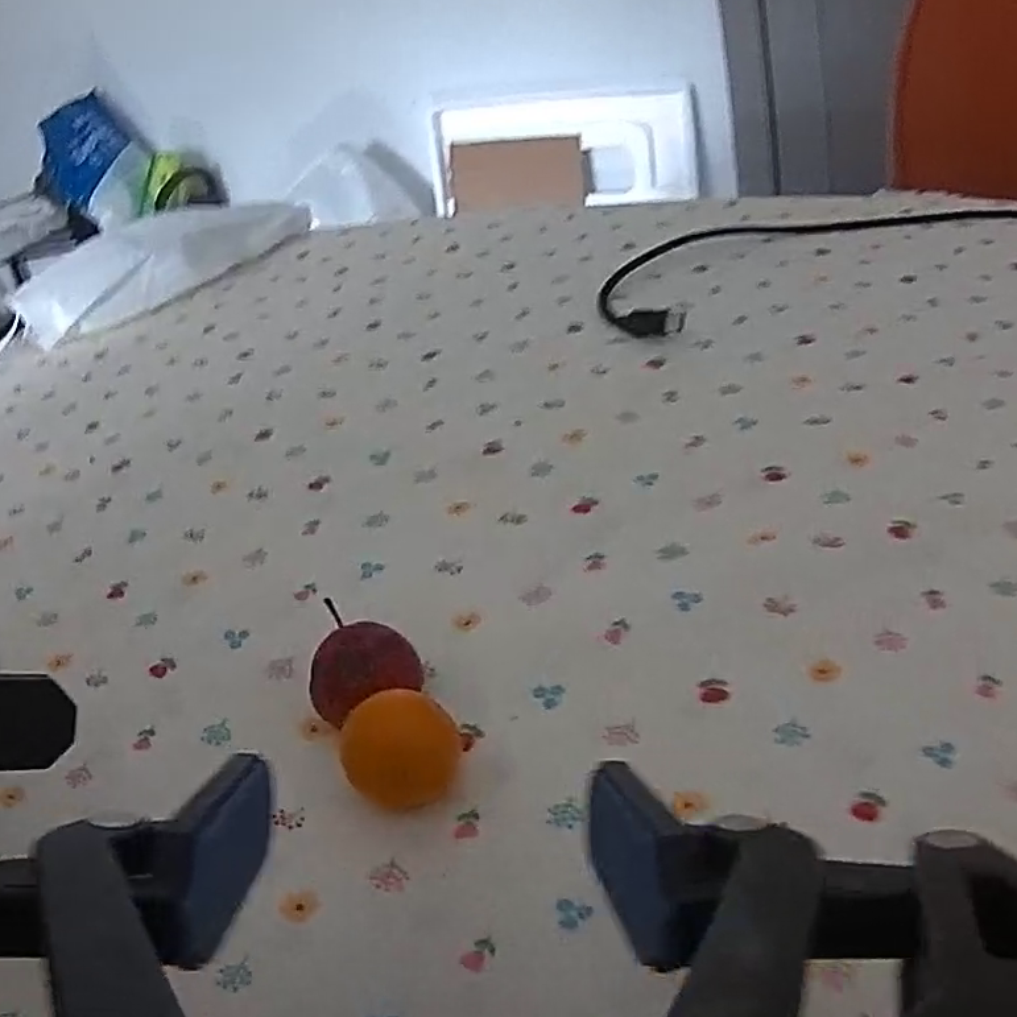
Q1. distance from camera to the orange at (402, 745)?
A1. 0.192 metres

Q2. From this photo, how wide is the orange at (402, 745)?
A2. 0.025 metres

